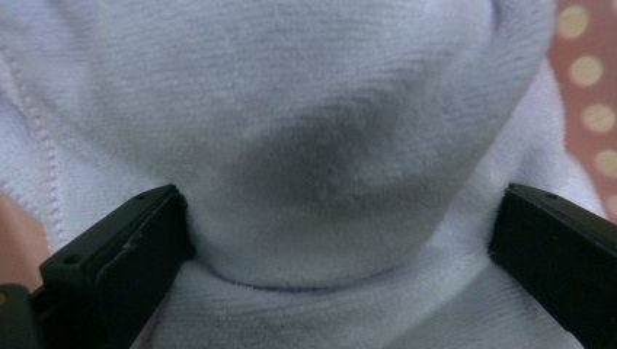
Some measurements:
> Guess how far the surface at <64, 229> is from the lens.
9.0 cm from the camera.
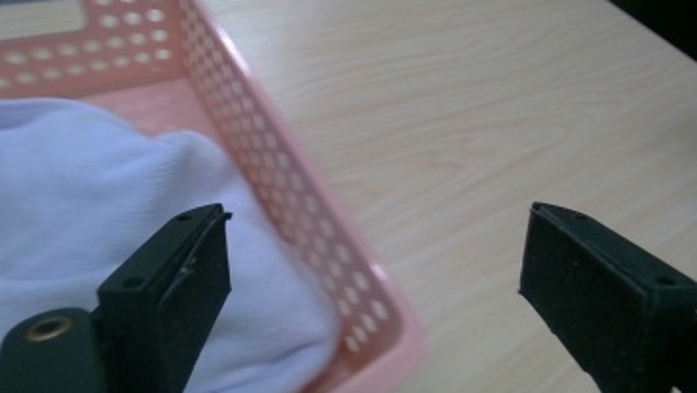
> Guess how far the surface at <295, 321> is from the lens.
20.1 cm from the camera.
